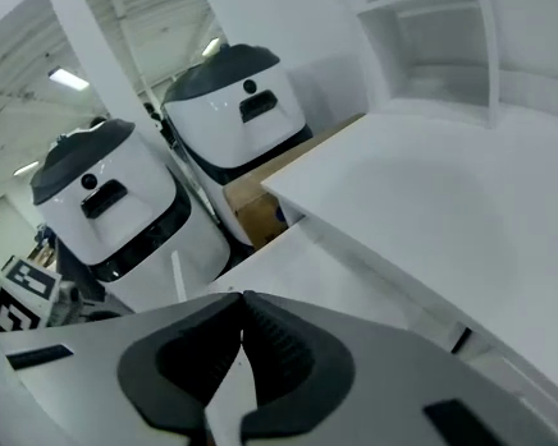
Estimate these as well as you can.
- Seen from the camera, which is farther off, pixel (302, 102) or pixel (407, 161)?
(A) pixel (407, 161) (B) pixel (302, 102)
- B
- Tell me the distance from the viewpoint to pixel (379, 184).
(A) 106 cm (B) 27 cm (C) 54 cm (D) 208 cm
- B
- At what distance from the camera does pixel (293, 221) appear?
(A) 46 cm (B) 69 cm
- A
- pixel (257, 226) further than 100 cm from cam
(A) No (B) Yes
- A
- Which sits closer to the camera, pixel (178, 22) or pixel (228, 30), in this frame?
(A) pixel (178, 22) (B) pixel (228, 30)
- B
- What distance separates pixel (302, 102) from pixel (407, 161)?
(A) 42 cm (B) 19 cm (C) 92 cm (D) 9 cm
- C
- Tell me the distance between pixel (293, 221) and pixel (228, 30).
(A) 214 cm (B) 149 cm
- B
